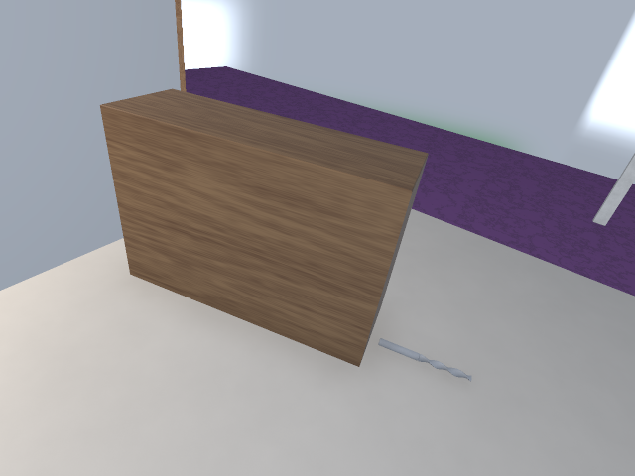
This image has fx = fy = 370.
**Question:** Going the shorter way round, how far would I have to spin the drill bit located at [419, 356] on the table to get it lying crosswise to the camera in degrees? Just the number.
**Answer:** 23

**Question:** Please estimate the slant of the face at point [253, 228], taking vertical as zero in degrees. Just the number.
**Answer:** 0

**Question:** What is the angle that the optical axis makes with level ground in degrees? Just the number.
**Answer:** 33

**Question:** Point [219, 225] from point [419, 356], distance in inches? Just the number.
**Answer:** 9

